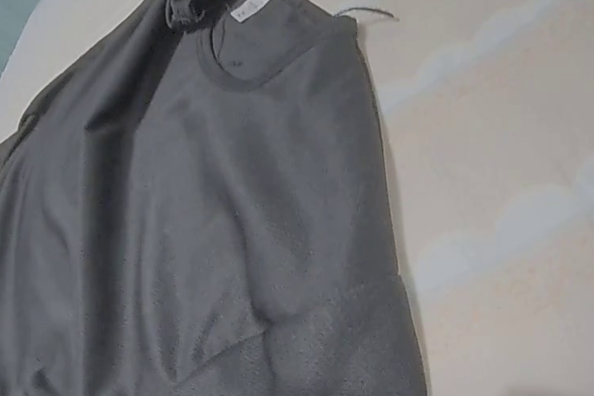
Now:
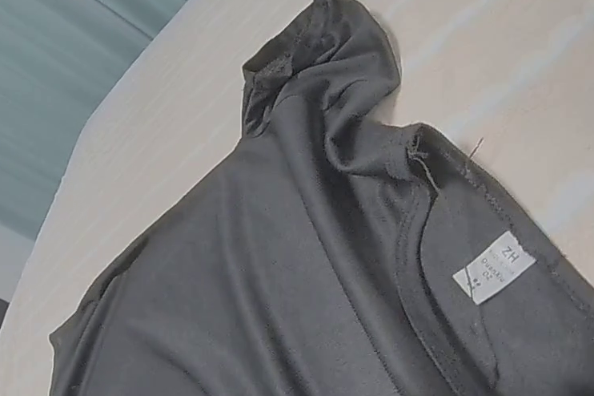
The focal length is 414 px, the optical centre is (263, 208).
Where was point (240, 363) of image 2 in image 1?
[130, 136]
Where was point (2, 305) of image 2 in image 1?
out of view
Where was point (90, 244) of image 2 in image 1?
[30, 97]
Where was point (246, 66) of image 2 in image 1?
out of view
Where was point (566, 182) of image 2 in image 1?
out of view
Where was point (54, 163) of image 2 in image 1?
[3, 49]
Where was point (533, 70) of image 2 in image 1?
out of view
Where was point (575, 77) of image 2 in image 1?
out of view
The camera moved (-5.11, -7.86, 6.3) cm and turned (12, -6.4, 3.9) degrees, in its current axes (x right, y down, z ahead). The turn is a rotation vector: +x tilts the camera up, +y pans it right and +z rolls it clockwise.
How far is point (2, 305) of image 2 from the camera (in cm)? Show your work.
Match in image 1: out of view, so can't triangulate
Depth ≈ 216.2 cm
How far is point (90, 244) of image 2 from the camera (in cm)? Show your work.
Match in image 1: (30, 97)
Lens distortion: too large to triangulate
Depth ≈ 62.3 cm
